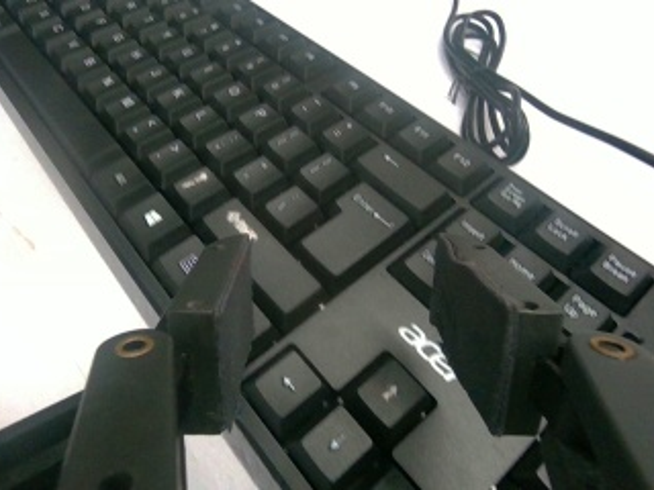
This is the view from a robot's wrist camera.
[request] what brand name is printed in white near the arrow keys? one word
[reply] acer
[request] which is deeper the keyboard seen at (281, 174) or the spot at (313, 305)
Reply in plain English.
[reply] The keyboard seen at (281, 174) is more distant.
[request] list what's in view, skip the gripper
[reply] keyboard, coiled cable, white surface
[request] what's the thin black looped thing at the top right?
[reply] It's a bundled-up cable.
